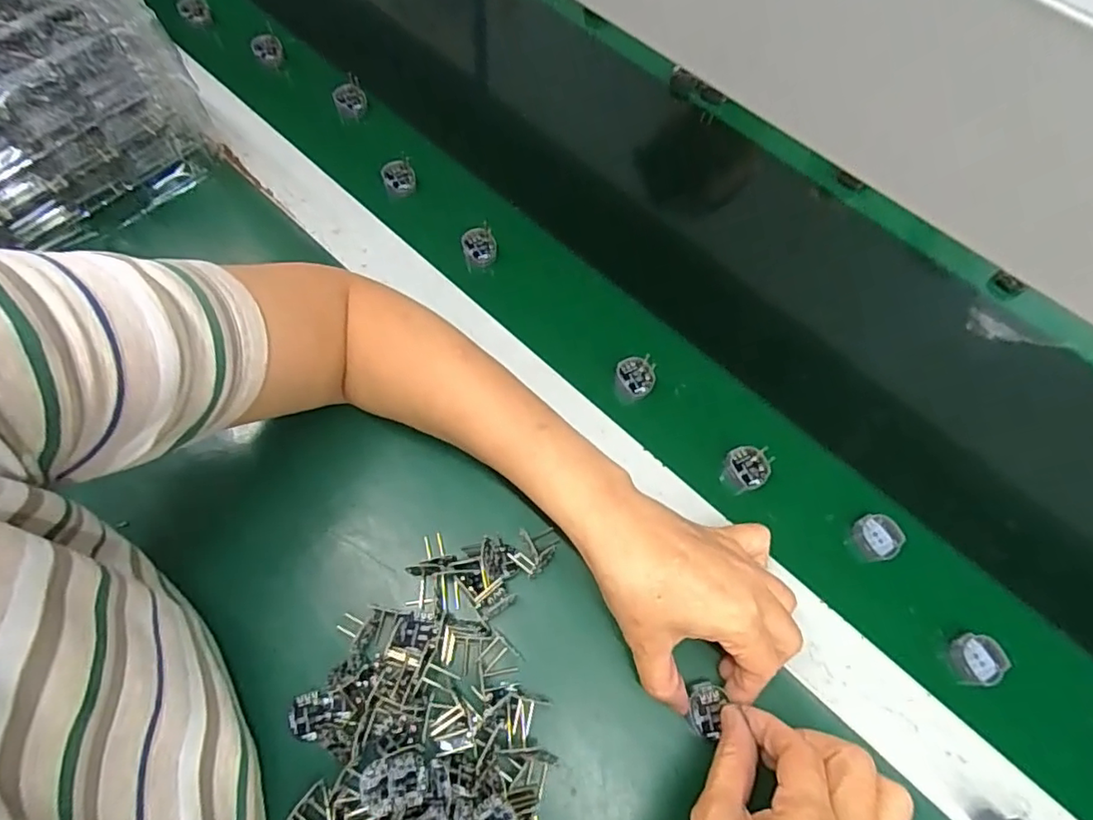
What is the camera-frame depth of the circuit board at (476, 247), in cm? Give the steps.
Edge pixels: (479, 226), (479, 267)
Physical size across the line of sight ≈ 3.3 cm
Size in the image = 267 − 226 = 41 px
Focal length ≈ 590 px
Distance from the camera = focal length × physical size / size in the image = 590 × 3.3 / 41 = 47.5 cm
